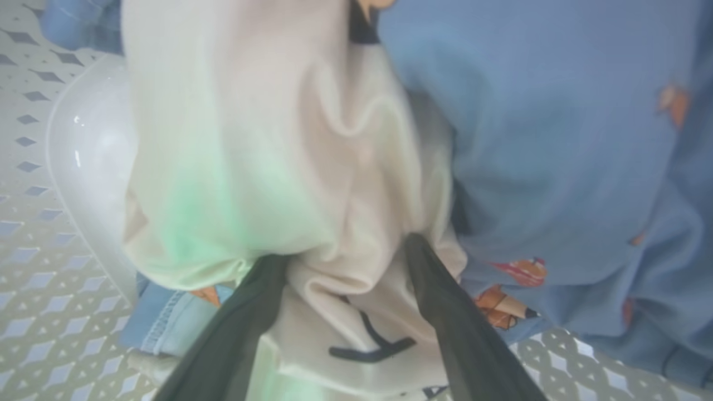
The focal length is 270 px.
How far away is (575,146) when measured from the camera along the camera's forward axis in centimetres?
6.0

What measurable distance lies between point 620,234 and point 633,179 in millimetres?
16

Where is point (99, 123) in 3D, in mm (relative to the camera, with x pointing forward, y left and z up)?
(117, 114, 41)

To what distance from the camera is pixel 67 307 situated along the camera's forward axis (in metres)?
0.11

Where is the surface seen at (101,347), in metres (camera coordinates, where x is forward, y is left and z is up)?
(0.116, 0.112, -0.059)

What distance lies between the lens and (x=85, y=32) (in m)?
0.09

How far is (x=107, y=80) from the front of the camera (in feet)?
0.36

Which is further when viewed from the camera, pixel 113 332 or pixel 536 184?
pixel 113 332

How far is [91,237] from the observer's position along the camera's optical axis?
0.408 feet

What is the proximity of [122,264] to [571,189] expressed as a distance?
0.18m

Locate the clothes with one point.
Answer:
[267, 140]

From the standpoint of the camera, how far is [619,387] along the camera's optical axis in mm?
91

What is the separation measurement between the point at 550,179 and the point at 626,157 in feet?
0.05

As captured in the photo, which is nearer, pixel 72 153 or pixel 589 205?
pixel 589 205

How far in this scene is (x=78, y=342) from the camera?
0.360ft

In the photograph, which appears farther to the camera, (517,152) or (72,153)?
(72,153)

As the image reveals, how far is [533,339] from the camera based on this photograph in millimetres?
120

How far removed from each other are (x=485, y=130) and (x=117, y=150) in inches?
6.03
